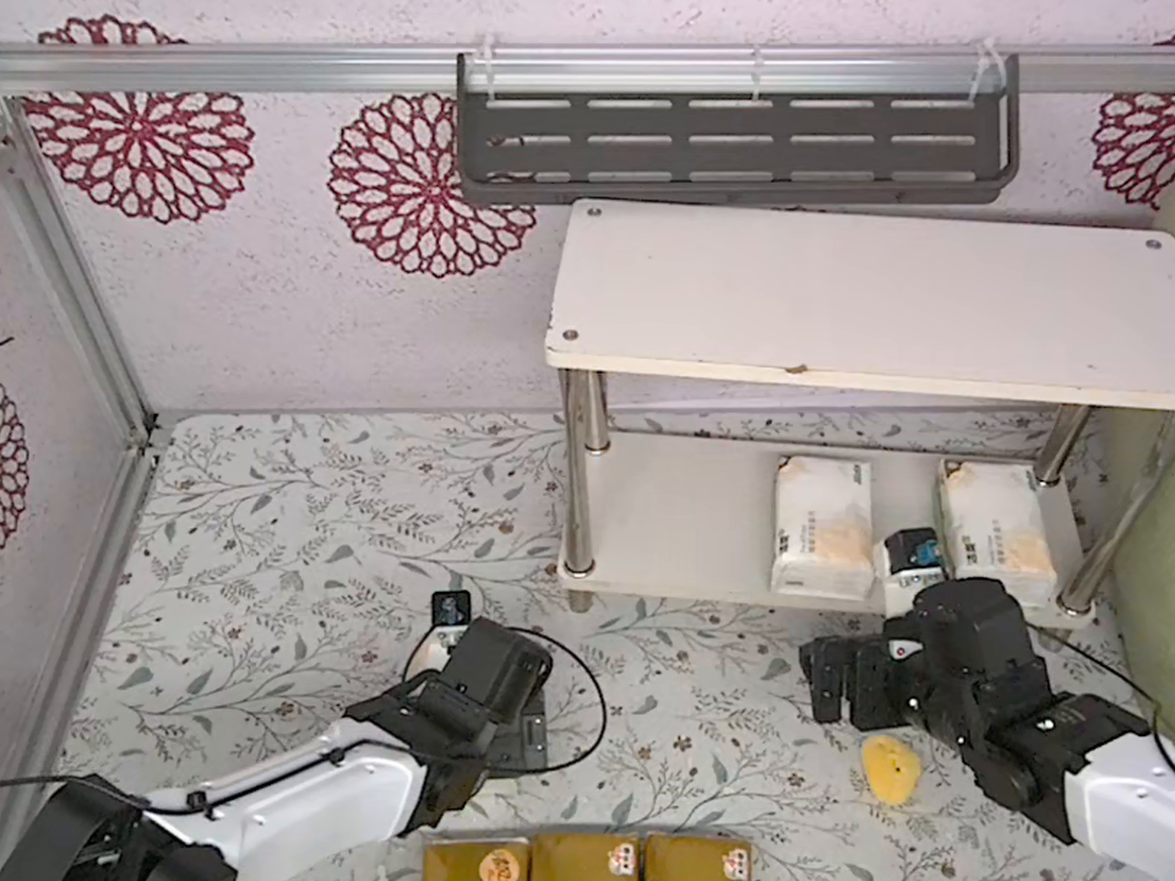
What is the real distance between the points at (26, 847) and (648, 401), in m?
0.911
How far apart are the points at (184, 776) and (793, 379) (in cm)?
63.3
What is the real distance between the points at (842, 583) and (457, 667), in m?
0.401
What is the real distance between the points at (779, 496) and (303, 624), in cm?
48.3
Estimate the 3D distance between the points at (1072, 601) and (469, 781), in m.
0.603
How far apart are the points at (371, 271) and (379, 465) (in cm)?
21.1
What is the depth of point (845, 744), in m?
0.977
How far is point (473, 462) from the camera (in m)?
1.203
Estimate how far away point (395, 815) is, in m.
0.629
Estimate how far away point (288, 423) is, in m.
1.239
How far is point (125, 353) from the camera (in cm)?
121.1
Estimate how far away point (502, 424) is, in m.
1.235
